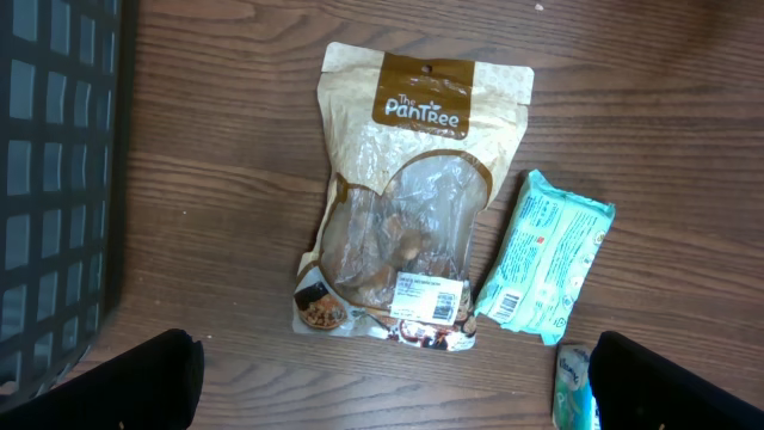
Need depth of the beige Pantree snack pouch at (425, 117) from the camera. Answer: about 28.0 cm
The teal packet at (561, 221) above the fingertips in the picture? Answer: yes
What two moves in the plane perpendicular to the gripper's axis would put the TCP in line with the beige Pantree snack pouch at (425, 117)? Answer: right by 3.0 cm, up by 1.3 cm
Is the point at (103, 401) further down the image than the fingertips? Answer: yes
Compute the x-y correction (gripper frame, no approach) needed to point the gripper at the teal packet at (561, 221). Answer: right by 13.4 cm, down by 6.0 cm
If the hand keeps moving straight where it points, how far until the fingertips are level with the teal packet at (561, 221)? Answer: about 19.0 cm
